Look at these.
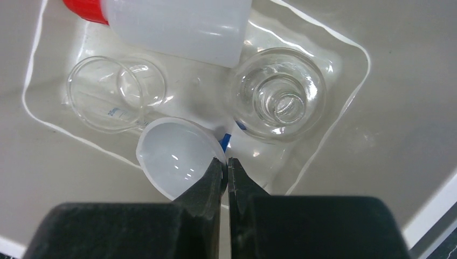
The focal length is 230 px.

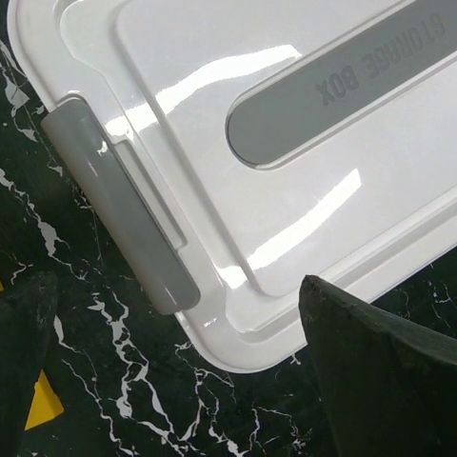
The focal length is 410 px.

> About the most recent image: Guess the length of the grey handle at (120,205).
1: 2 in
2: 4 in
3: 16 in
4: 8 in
2
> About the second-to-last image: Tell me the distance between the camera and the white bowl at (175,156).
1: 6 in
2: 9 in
1
